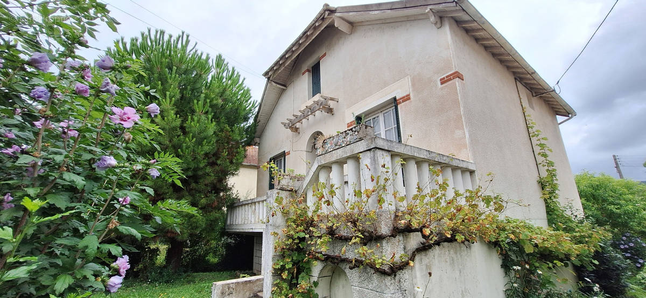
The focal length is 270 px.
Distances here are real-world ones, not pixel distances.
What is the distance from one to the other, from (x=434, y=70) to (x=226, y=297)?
4960 millimetres

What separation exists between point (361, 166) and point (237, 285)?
2.79 metres

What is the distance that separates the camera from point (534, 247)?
3.39 meters

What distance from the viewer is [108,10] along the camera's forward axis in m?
1.68

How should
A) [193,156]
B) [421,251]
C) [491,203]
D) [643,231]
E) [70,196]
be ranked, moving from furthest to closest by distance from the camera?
[643,231] → [193,156] → [491,203] → [421,251] → [70,196]

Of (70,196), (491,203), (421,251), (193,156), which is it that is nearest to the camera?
(70,196)

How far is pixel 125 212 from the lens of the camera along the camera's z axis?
158cm

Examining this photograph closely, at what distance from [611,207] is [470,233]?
352 inches

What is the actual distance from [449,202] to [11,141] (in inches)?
127

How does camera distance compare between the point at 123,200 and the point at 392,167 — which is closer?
the point at 123,200

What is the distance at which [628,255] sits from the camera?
218 inches

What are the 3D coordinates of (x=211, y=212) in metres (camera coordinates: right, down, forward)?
(-2.65, 1.51, 6.46)

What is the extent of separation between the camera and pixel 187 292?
214 inches

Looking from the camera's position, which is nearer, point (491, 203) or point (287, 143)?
point (491, 203)

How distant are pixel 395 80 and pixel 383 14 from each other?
1536mm

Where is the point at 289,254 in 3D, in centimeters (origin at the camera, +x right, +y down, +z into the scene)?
(-41, 127, 329)

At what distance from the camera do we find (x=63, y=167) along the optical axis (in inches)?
54.2

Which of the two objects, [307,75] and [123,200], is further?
[307,75]

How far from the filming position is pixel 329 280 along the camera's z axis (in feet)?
10.5

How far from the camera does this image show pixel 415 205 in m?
2.64

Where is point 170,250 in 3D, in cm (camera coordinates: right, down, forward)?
(-380, 254, 677)

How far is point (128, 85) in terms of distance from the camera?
1770 millimetres

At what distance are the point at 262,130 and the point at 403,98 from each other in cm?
628
